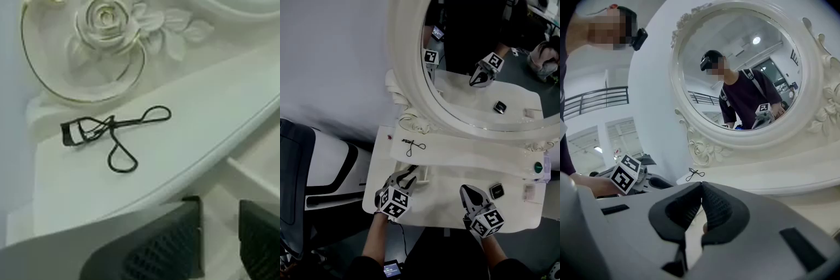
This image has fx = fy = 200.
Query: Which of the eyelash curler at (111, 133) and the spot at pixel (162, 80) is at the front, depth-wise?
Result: the eyelash curler at (111, 133)
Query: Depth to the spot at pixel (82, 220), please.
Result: 14.5 centimeters
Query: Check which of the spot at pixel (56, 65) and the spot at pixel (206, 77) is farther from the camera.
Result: the spot at pixel (206, 77)
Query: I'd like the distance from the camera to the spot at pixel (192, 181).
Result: 14.9 centimeters
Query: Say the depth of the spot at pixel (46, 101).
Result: 21.8 centimeters
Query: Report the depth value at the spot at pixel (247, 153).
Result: 24.7 centimeters
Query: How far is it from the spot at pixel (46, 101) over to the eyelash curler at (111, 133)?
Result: 8.6 centimeters
